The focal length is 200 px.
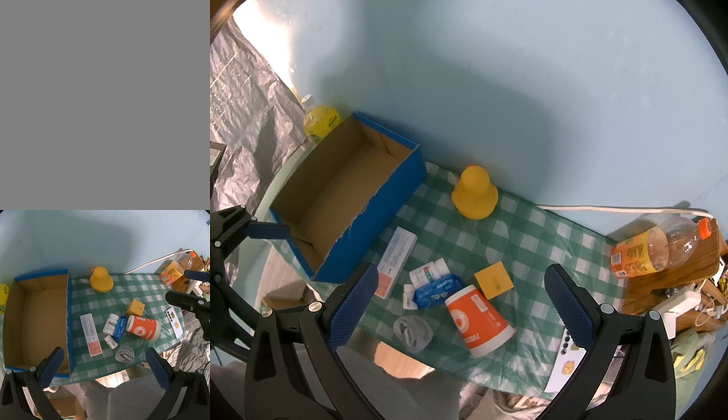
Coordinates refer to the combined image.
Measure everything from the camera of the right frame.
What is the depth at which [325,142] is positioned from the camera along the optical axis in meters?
0.34

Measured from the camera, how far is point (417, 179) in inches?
15.12

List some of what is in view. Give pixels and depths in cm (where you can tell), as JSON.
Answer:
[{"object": "tipped orange cup", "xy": [480, 318], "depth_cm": 26.2}, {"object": "wooden stool", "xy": [679, 275]}, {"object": "yellow duck", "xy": [475, 194], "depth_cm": 34.6}, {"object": "white phone", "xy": [564, 365], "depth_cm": 27.1}, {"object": "open blue cardboard box", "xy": [376, 230], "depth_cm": 35.5}]

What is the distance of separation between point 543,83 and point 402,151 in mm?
301

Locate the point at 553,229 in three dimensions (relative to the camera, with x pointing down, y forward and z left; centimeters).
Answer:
(2.7, 38.5, -18.9)

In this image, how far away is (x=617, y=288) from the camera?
0.33 m

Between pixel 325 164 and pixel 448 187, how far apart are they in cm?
30.3

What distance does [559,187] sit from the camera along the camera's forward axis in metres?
0.30

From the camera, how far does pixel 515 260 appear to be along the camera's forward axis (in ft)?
1.18

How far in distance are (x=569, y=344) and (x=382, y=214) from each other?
1.451 feet

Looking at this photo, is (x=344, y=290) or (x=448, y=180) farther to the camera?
(x=448, y=180)

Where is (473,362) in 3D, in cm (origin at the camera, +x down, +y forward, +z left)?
(26.1, 28.4, -1.9)

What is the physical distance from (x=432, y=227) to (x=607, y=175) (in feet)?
1.05

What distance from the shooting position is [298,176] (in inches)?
12.57

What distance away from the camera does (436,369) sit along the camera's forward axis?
10.89 inches

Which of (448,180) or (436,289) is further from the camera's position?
(448,180)

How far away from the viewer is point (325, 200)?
394 mm

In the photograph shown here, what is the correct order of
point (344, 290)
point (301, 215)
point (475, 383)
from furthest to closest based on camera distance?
point (301, 215) > point (475, 383) > point (344, 290)
